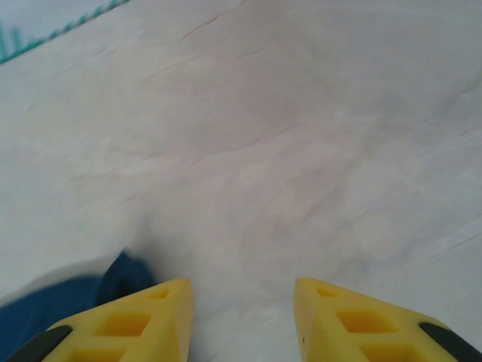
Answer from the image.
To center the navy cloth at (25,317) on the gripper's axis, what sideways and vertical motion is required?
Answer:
left: 13.5 centimetres / down: 8.5 centimetres
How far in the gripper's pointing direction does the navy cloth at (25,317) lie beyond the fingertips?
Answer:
5.9 centimetres
